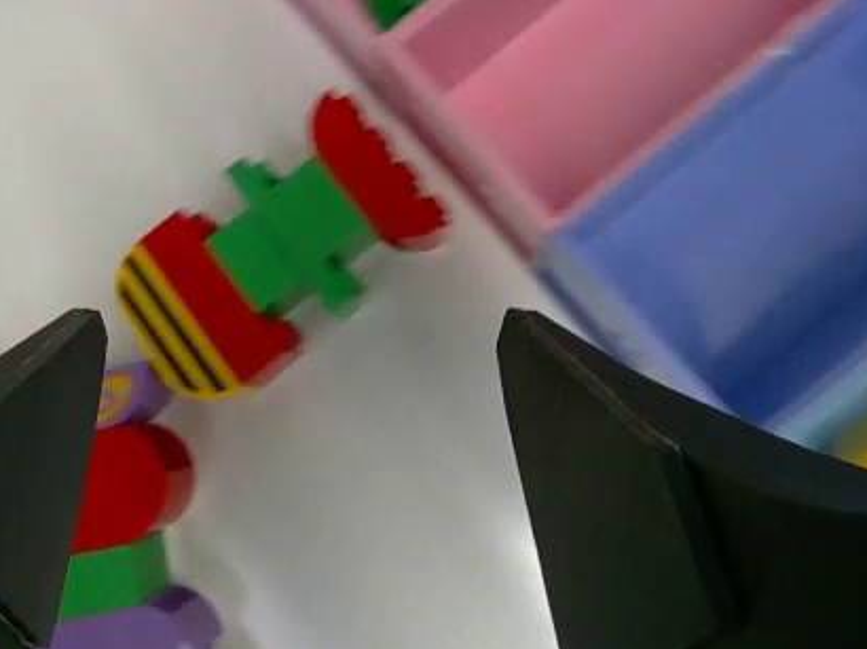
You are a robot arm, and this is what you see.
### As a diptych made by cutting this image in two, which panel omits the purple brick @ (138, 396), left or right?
right

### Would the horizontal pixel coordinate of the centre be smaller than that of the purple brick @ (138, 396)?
no

